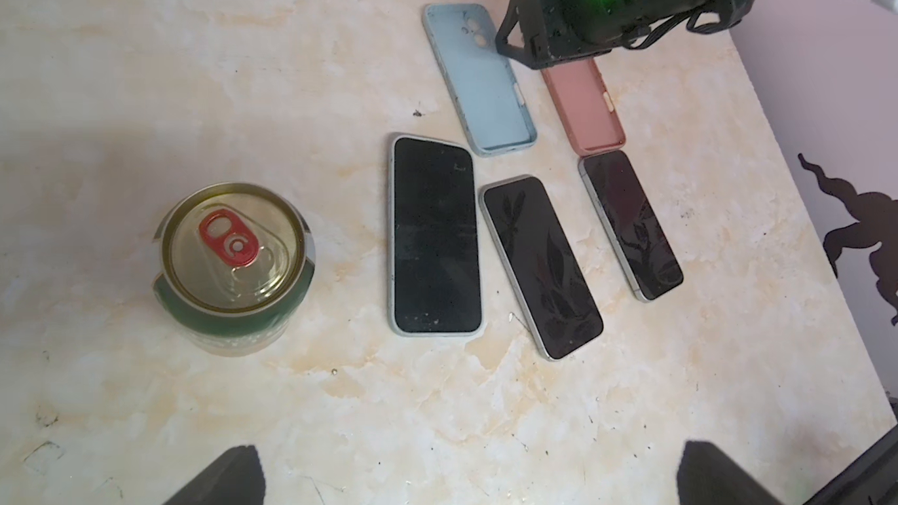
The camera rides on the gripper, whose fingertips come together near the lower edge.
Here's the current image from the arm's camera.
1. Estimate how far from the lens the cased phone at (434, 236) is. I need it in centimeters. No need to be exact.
34 centimetres
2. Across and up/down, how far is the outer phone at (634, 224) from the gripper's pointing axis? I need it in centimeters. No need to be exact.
Right: 18 centimetres / down: 12 centimetres
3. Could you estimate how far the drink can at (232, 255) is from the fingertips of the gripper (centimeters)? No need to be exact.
13 centimetres
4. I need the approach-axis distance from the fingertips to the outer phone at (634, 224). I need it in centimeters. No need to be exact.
34 centimetres
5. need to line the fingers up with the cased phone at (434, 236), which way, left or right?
Left
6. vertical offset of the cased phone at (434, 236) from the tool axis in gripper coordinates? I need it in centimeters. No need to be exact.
Down: 7 centimetres
